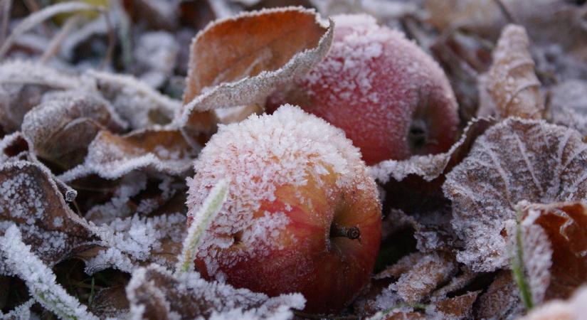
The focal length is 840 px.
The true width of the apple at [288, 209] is 69 mm.
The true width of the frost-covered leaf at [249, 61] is 34 mm.
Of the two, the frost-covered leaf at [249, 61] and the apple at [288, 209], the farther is the frost-covered leaf.
